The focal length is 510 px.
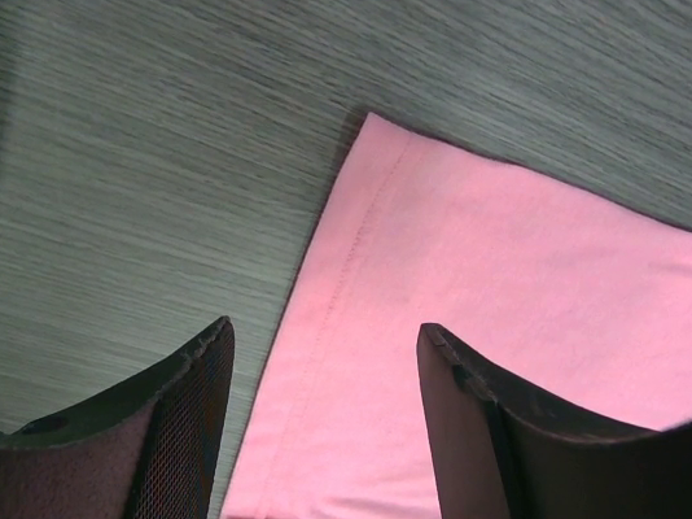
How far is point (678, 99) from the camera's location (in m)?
0.190

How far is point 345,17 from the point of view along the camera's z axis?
0.166 m

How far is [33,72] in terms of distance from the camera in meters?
0.161

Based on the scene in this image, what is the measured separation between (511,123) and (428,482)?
0.177 metres

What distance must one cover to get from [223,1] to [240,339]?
0.124m

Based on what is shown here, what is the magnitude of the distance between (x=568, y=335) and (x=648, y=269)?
0.142 ft

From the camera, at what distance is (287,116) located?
17.6 centimetres

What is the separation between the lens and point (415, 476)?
0.826 ft

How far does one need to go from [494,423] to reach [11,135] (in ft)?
0.571

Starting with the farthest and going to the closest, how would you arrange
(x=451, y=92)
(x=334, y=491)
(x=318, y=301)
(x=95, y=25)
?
(x=334, y=491) > (x=318, y=301) > (x=451, y=92) > (x=95, y=25)

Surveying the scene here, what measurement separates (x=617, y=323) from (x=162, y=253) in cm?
19.7

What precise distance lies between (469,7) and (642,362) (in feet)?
0.589

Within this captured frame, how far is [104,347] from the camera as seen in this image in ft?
0.665

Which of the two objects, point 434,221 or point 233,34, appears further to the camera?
point 434,221

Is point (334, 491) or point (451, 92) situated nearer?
point (451, 92)

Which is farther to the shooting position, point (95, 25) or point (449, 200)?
point (449, 200)

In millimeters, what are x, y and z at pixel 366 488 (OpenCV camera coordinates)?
(10, 114, 251)

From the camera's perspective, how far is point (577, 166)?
196mm

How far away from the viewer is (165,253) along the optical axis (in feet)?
0.624

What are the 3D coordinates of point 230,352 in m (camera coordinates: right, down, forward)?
(-0.034, 0.027, 0.147)

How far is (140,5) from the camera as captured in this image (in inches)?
6.20

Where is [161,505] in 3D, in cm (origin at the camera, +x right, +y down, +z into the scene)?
(-3.1, 4.2, 8.5)

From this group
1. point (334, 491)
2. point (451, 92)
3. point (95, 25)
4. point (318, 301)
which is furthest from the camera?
point (334, 491)
